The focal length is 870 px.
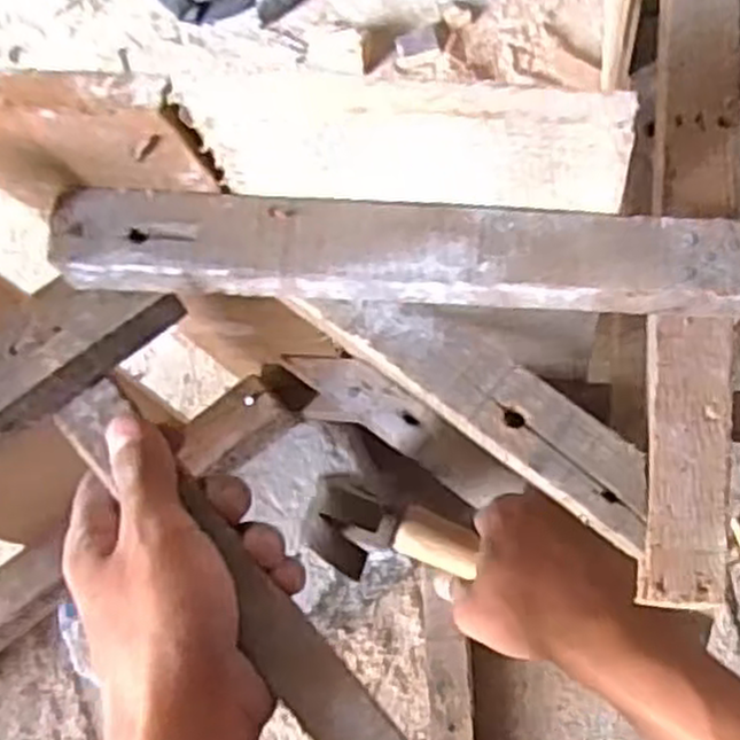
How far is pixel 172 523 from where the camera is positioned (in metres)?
0.326

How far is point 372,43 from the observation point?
0.717 metres

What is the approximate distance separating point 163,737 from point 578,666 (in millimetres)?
160

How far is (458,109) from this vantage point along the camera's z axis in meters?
0.289

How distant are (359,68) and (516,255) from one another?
1.418 feet

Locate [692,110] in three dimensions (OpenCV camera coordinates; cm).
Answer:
(13.3, -10.3, 35.7)

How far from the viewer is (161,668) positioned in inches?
11.88

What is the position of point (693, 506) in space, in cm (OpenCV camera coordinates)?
(12.2, 5.1, 30.6)

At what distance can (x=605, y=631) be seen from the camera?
340 mm

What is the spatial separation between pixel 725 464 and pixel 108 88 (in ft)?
0.791

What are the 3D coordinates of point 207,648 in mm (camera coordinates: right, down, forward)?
(-55, 101, 313)

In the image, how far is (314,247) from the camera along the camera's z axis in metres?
0.340

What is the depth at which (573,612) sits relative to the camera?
1.156ft

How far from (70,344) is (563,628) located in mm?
224

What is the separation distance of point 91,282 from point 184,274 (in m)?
0.036

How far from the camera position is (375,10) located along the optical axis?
752mm

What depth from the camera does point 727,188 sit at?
344 millimetres
